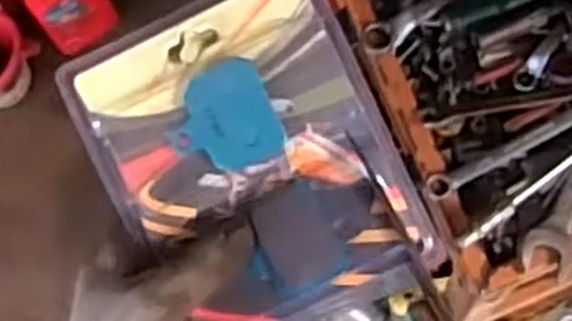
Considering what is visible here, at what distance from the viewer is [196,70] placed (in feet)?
1.53

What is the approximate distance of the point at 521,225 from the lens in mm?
707

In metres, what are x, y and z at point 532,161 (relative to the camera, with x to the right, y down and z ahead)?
(0.187, 0.000, 0.709)

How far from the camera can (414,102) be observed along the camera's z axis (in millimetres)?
737

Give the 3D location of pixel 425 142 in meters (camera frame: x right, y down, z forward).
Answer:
(0.109, -0.014, 0.727)

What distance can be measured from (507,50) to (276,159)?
335mm

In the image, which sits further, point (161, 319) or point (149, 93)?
point (149, 93)

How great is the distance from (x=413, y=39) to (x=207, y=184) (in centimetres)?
34.6

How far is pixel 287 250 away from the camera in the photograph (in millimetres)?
456

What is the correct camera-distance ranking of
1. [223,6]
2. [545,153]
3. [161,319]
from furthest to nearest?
[545,153] → [223,6] → [161,319]

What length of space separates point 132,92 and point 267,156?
0.07 meters

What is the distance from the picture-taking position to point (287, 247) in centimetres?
45.6

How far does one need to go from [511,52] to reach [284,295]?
1.180ft

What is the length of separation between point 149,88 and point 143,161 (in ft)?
0.12

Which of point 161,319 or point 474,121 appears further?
point 474,121

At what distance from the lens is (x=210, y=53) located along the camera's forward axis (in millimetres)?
464

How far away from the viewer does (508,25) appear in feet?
2.31

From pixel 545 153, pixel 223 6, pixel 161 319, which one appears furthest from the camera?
pixel 545 153

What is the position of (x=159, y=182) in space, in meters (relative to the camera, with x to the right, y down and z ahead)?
(-0.063, 0.011, 0.471)

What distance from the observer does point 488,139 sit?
2.367 ft

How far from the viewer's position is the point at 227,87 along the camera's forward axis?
46.0 centimetres

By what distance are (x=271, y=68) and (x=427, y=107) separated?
0.970 ft

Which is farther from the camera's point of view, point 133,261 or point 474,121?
point 474,121
